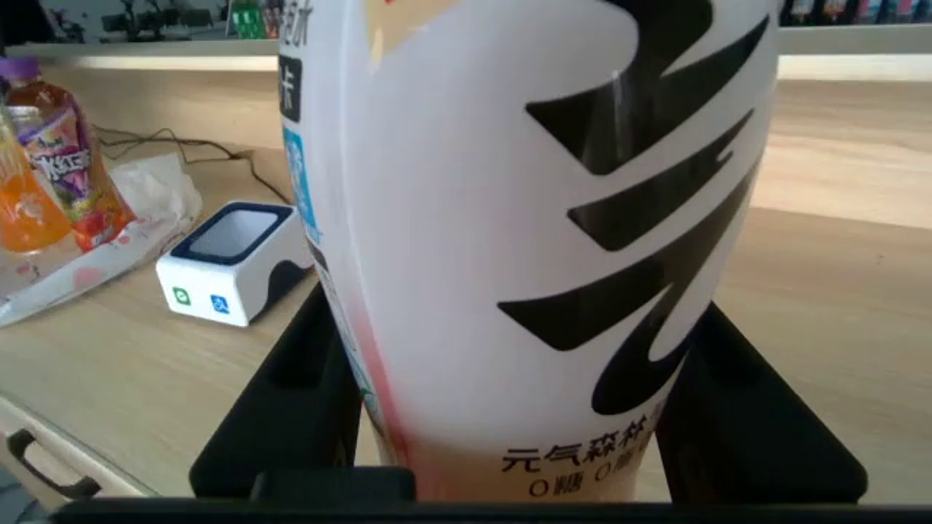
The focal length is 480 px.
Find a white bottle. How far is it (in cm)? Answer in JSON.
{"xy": [526, 137], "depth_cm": 5.2}
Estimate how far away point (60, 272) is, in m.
0.47
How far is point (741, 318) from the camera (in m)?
0.36
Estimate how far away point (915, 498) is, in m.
0.25
